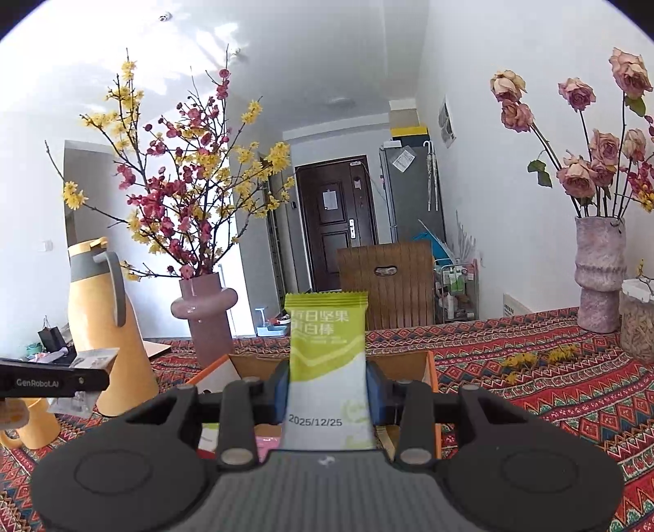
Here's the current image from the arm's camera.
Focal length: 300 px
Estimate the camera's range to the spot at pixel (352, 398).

0.104 m

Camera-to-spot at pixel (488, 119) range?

1.173 m

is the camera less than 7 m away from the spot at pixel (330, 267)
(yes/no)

yes

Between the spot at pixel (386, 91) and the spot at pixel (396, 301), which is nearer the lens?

the spot at pixel (396, 301)

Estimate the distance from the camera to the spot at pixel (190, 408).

0.076 m

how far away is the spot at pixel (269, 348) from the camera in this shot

0.698 m

